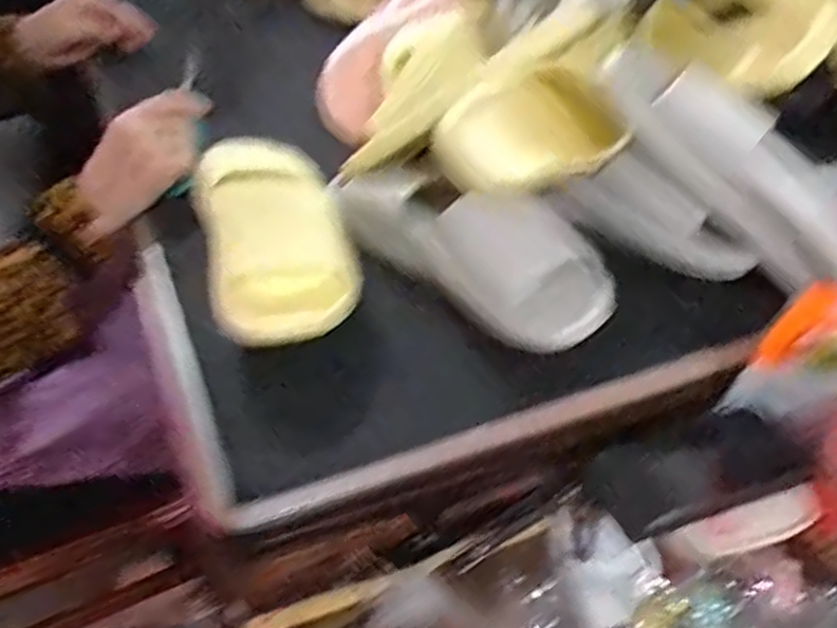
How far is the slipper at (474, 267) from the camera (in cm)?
63.3
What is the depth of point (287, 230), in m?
0.617
